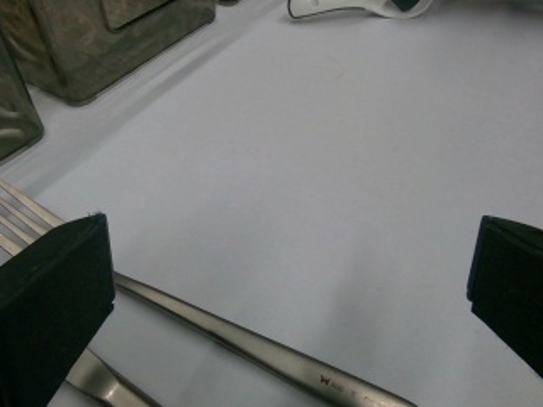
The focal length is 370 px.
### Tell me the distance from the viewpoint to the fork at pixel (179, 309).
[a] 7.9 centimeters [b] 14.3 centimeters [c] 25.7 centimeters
b

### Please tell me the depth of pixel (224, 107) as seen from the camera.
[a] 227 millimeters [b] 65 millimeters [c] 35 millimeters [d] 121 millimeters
a

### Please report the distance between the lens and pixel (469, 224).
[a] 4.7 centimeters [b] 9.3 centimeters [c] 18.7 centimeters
c

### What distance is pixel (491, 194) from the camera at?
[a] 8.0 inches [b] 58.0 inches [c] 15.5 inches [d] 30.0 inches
a

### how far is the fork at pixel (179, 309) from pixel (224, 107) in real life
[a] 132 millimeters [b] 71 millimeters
a

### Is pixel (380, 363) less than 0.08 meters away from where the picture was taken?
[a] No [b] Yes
a

